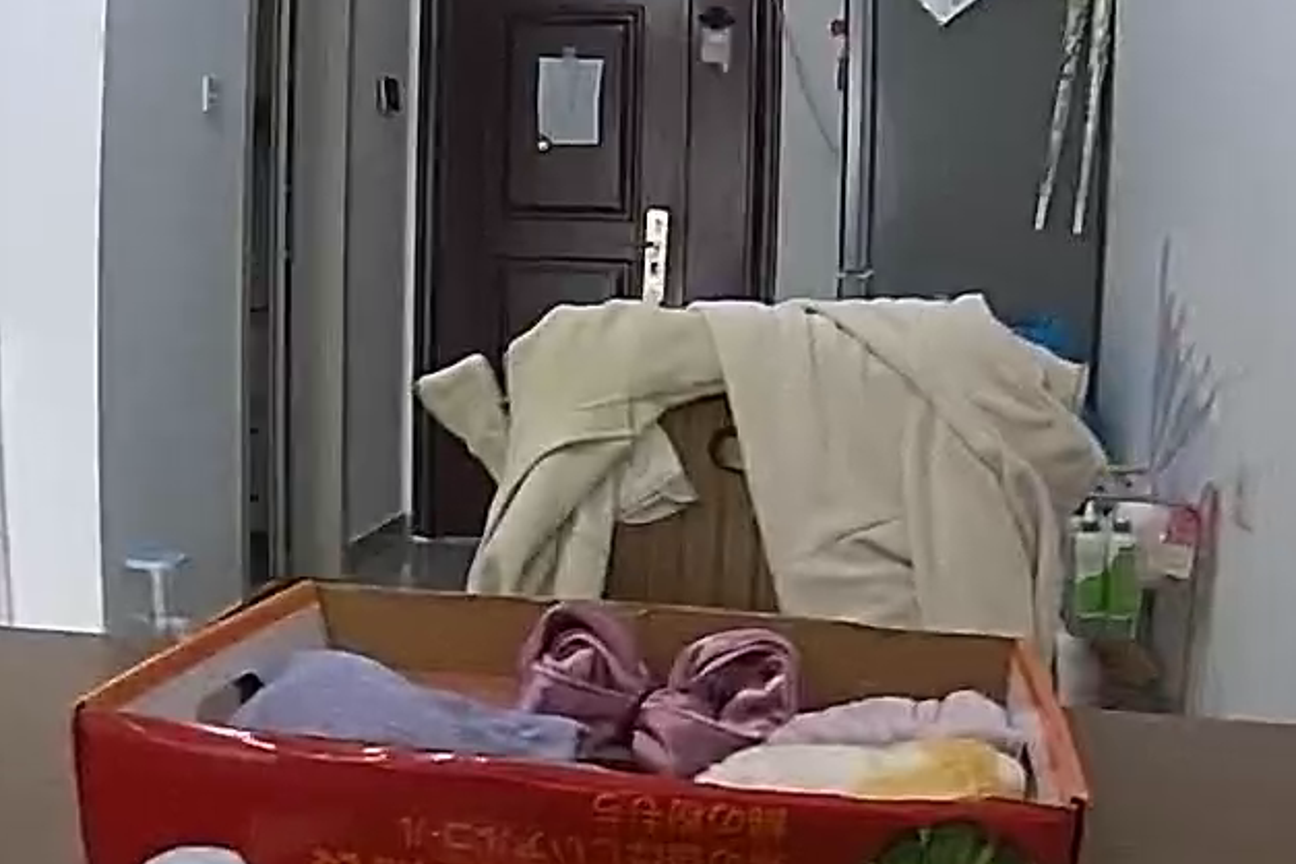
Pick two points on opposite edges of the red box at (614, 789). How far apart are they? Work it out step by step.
Physical size: about 31.9 cm
Endpoints: (75, 735), (1080, 836)
Apparent size = sqrt((1080 - 75)^2 + (836 - 735)^2) = 1010 px
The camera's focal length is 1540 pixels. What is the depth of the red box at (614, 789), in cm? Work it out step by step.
Depth = focal length * physical size / apparent size = 1540 * 31.9 / 1010 = 48.6 cm
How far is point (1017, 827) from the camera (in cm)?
42.9
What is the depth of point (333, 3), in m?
4.111
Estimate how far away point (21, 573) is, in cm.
306.8
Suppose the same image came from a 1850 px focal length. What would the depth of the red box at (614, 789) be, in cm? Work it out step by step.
Depth = focal length * physical size / apparent size = 1850 * 31.9 / 1010 = 58.4 cm
